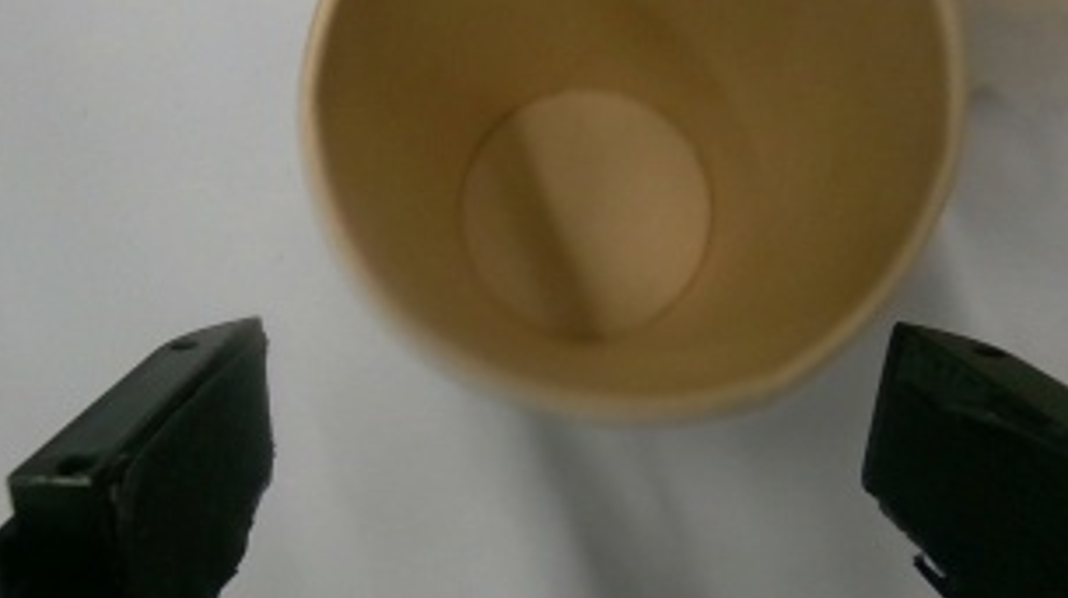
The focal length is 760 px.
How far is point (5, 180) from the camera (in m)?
0.18
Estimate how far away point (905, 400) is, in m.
0.09
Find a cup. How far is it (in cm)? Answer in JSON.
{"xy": [635, 92], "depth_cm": 16.0}
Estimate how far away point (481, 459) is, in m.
0.17
